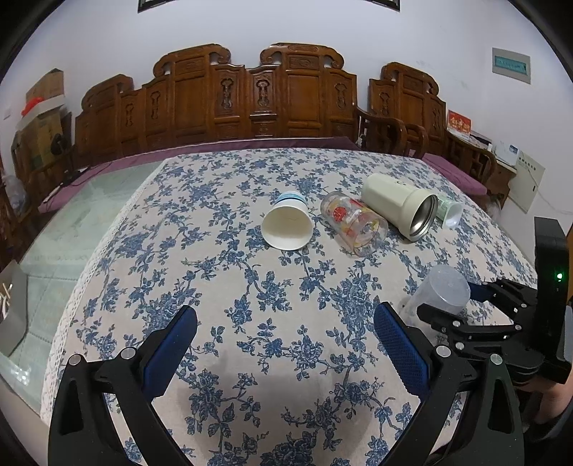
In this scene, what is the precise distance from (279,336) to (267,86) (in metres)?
1.369

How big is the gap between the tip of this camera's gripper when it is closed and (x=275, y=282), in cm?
14.6

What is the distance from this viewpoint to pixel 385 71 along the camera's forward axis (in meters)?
1.050

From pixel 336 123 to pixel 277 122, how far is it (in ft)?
1.229

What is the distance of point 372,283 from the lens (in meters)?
0.277

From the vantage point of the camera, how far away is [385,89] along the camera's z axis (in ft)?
3.673

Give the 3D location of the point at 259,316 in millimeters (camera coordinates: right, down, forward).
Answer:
(-30, 82, 236)

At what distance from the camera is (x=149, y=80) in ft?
3.099

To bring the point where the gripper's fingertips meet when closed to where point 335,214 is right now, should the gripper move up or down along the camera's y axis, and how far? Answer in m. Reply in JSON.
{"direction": "up", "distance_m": 0.079}

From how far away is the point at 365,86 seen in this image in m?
1.141

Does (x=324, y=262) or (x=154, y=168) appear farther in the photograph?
(x=154, y=168)

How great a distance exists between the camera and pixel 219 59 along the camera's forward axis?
0.959m

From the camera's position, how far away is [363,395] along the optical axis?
166mm

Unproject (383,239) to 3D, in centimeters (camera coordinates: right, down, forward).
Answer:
(15.2, -0.6, 32.4)

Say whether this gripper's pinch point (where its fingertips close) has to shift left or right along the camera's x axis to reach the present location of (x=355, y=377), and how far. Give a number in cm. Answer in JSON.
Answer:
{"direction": "right", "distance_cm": 6.9}

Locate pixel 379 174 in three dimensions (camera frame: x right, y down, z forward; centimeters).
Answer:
(18.0, -13.3, 38.3)

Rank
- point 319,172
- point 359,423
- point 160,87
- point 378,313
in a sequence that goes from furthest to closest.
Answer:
1. point 160,87
2. point 319,172
3. point 359,423
4. point 378,313

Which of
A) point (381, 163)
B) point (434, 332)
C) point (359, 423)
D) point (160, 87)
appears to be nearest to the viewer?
point (359, 423)

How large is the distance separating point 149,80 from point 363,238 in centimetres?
161.7

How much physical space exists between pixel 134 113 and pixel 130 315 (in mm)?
1509

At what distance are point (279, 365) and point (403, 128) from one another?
3.165 feet

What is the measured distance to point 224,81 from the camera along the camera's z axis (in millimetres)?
1037

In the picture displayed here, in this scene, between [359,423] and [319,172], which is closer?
[359,423]

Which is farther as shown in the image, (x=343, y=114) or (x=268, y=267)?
(x=343, y=114)

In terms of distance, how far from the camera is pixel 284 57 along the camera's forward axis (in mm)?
990

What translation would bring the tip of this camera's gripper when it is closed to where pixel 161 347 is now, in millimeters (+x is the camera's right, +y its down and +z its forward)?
(-51, 8, -58)

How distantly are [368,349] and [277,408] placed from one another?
113 millimetres
